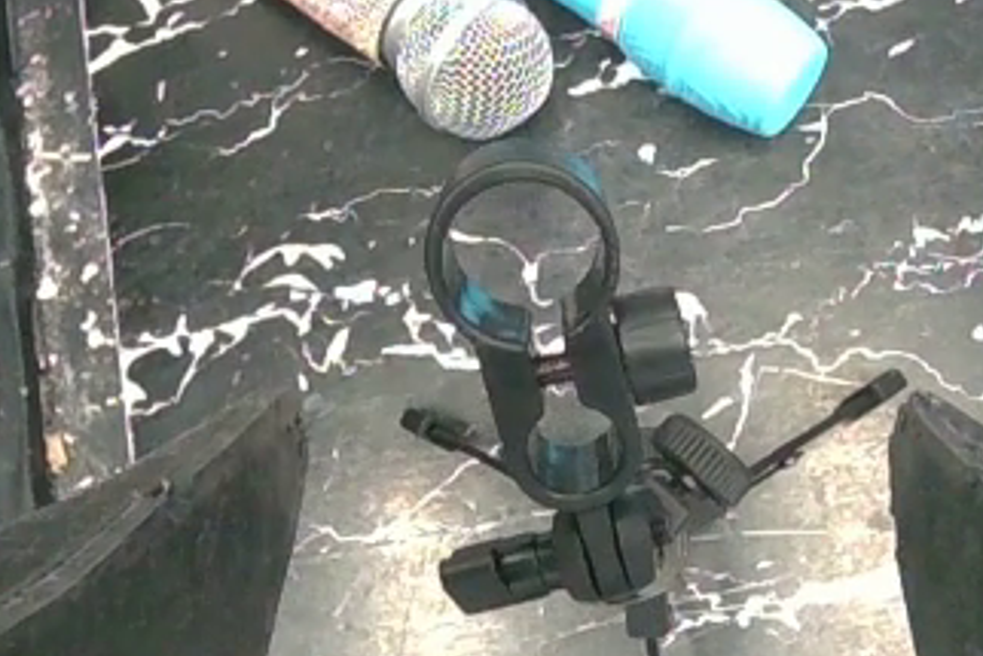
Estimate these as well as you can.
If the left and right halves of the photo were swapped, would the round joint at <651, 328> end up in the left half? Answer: Yes.
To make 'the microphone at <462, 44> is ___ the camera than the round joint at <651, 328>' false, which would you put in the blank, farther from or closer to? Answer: Closer to.
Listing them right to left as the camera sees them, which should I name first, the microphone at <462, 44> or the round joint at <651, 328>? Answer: The round joint.
